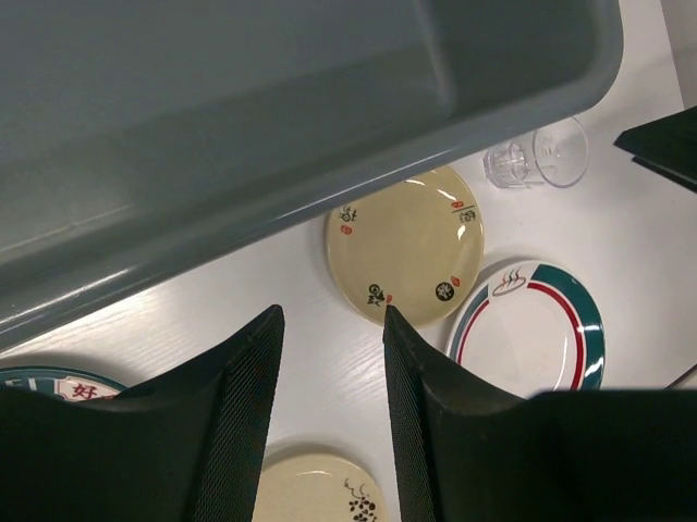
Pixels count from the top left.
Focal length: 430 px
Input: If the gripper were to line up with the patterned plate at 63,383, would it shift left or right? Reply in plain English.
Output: Relative to the gripper, the patterned plate at 63,383 is on the left.
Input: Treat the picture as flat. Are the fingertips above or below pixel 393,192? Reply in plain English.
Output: In the picture, the fingertips are below pixel 393,192.
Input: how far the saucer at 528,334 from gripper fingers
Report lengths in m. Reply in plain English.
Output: The saucer at 528,334 lies roughly 0.347 meters from the fingertips.
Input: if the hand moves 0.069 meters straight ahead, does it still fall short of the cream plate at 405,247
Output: Yes.
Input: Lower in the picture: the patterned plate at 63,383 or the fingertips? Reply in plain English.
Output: In the picture, the patterned plate at 63,383 appears lower than the fingertips.
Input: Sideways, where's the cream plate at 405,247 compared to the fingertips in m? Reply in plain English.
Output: The lateral shift required before the jaws line up with the cream plate at 405,247 is 0.055 meters to the right.
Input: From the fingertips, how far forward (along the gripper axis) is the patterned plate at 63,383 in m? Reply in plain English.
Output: In the pointing direction, the distance still to close between the jaws and the patterned plate at 63,383 is 0.031 meters.
